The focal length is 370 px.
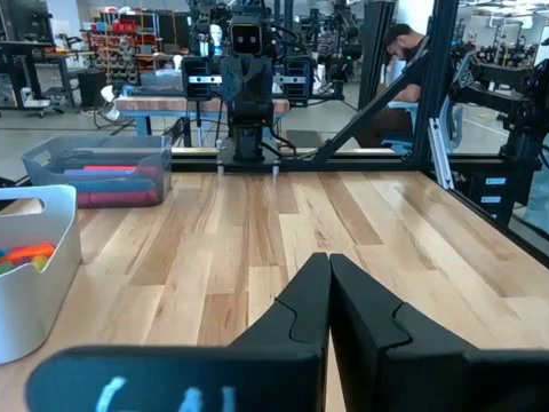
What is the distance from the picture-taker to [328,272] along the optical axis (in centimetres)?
9.0

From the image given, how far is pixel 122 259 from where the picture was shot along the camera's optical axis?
427mm

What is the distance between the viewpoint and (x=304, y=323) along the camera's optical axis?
2.54 inches

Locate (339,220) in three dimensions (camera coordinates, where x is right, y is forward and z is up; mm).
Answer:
(94, 530, -21)

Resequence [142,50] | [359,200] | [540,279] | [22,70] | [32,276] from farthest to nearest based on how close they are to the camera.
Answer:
[22,70], [142,50], [359,200], [540,279], [32,276]

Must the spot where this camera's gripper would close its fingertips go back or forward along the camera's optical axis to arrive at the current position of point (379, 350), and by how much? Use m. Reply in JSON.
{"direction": "back", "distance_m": 0.047}

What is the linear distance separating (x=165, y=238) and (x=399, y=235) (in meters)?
0.305

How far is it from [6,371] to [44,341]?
0.032 meters

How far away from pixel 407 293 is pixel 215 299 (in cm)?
19.4

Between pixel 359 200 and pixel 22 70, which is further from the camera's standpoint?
pixel 22 70

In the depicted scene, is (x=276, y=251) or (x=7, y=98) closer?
(x=276, y=251)

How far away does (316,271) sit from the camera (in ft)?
0.299

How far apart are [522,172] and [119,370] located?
3.182ft

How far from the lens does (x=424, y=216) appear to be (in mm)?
543

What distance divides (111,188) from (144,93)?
151.9 cm

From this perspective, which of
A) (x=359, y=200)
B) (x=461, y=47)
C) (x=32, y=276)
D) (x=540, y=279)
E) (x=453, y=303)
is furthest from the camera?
(x=461, y=47)

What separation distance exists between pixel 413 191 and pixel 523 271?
10.06 inches

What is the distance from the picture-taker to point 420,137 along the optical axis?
75.0 cm

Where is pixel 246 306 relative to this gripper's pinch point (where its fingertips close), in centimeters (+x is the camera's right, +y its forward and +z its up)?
(-4.4, 24.6, -7.5)

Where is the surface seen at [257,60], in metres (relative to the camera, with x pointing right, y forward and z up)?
(-0.023, 0.551, 0.215)

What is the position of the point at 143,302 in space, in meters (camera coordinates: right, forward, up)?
(-0.123, 0.358, -0.092)

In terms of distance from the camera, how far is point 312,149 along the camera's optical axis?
2.744 feet

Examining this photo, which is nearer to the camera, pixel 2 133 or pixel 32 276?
pixel 32 276

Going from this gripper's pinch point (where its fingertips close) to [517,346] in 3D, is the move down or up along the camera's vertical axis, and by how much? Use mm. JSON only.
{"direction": "down", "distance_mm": 102}

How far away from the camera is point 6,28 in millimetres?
3809

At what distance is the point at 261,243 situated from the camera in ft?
1.522

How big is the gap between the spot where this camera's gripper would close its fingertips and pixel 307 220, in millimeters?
422
